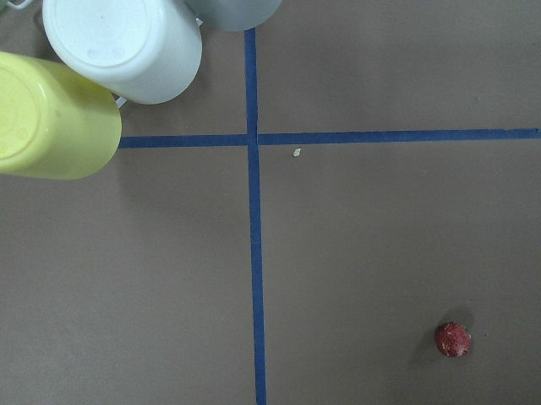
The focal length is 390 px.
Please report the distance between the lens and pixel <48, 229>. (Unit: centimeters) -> 34.2
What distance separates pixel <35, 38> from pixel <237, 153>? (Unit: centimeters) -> 19.0
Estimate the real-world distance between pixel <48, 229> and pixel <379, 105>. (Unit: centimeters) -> 31.0
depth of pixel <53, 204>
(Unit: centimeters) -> 34.0
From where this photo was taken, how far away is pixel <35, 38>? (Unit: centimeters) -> 32.3
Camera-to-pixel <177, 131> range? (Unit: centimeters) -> 34.0
